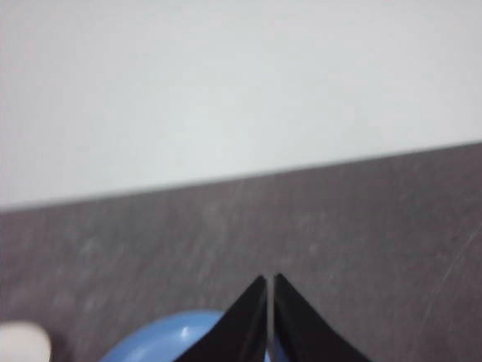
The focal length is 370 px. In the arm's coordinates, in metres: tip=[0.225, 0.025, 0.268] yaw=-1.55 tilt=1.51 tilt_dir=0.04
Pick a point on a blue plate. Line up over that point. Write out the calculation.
Blue plate: at (158, 357)
Where the gripper would land: below the picture
Error right in the picture ~ -0.184 m
Error up in the picture ~ 0.206 m
Picture right, in the arm's axes = (cos(yaw), sin(yaw)) = (cos(-1.55), sin(-1.55)) = (0.021, -1.000)
Picture up, in the arm's axes = (-sin(yaw), cos(yaw)) = (1.000, 0.021)
Move = error right * picture right + error up * picture up = -0.184 * (0.021, -1.000) + 0.206 * (1.000, 0.021) = (0.202, 0.188) m
New position = tip + move = (0.225, 0.025) + (0.202, 0.188) = (0.427, 0.213) m
Distance to move = sqrt(0.202**2 + 0.188**2) = 0.276 m
Lined up before moving (within 0.02 m)? 0.276 >= 0.02, so no
